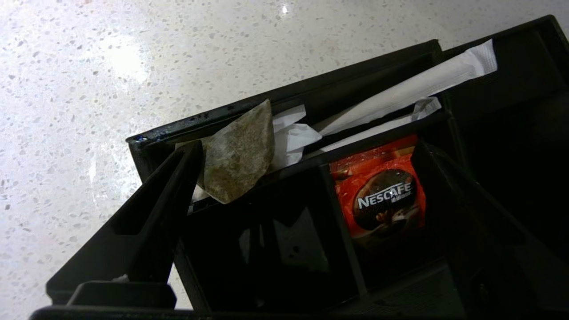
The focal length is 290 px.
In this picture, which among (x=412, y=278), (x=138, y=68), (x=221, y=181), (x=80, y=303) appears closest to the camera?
(x=80, y=303)

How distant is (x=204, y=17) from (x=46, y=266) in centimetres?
21.3

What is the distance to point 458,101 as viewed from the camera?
238mm

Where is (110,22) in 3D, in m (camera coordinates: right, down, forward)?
(-0.133, -0.107, 0.218)

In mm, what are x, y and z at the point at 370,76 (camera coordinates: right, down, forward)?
(44, -43, 146)

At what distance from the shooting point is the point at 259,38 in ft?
0.772

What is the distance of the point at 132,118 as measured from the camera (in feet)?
0.702

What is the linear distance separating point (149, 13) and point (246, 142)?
17.0 cm

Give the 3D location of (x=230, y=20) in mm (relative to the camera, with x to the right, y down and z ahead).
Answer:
(-44, -114, 233)

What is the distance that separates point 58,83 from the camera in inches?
8.23

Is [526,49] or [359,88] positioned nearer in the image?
[359,88]

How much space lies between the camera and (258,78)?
23.2 cm

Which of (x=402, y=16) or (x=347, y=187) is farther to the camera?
(x=402, y=16)

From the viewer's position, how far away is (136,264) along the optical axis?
6.9cm

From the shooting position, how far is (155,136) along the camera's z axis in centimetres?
12.4

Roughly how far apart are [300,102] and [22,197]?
204 mm

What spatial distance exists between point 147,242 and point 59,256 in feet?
0.576

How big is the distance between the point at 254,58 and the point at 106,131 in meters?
0.125

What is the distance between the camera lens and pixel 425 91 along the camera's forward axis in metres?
0.151

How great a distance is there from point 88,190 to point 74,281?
0.554 ft

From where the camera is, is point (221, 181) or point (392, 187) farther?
point (392, 187)

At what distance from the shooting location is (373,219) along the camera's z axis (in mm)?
181

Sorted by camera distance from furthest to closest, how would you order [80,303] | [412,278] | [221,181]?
[412,278] > [221,181] > [80,303]
